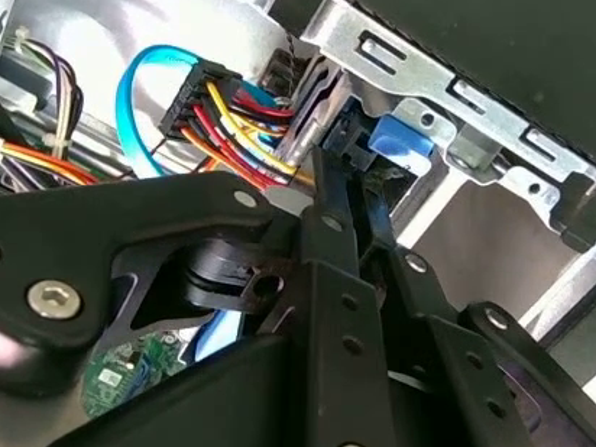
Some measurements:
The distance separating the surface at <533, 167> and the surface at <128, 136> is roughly 10.8 cm.
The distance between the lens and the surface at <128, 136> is 15.3 cm.
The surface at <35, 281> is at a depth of 7.1 cm.
